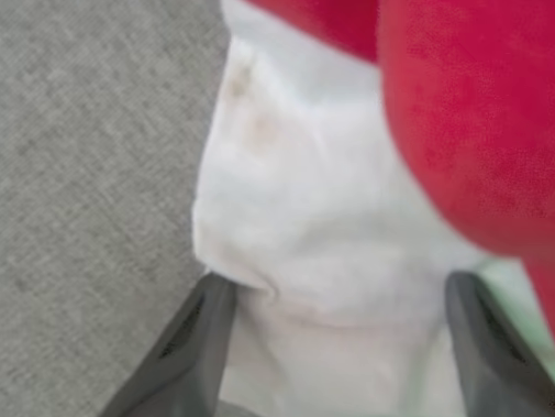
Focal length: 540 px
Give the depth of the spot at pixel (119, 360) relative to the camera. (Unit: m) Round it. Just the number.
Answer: 0.10
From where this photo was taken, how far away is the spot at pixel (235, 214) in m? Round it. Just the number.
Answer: 0.09
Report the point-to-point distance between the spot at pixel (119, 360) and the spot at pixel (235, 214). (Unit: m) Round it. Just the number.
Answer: 0.04
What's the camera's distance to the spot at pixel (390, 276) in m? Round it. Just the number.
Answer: 0.09
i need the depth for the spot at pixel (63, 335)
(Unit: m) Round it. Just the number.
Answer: 0.11
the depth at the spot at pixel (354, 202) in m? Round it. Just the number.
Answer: 0.09
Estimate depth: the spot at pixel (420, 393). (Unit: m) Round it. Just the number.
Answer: 0.10
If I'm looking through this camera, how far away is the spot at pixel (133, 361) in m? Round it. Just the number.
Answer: 0.10
